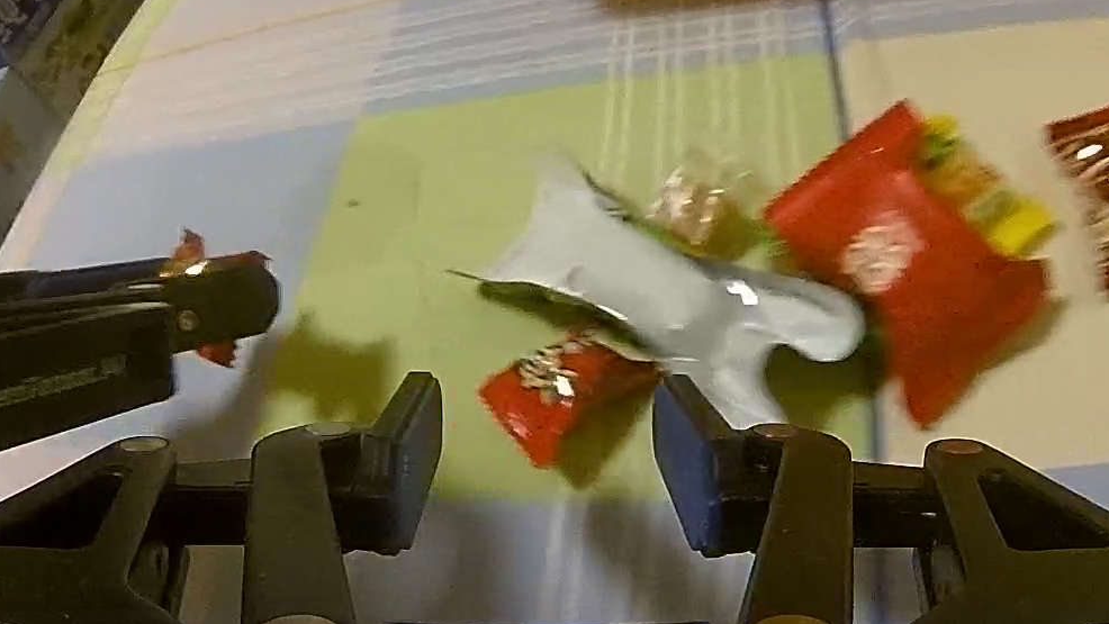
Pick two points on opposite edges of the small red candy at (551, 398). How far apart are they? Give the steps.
True span: about 3.4 cm
Opposite edges: (507, 435), (612, 348)
Span in pixels = sqrt((612 - 507)^2 + (435 - 348)^2) = 136 px
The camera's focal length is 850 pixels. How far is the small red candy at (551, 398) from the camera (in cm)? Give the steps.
Distance from the camera = focal length * true span / span in pixels = 850 * 3.4 / 136 = 21.2 cm
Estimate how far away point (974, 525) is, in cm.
6.9
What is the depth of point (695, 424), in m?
0.107
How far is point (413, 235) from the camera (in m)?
0.274
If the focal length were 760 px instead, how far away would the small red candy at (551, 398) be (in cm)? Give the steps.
Distance from the camera = focal length * true span / span in pixels = 760 * 3.4 / 136 = 19.0 cm
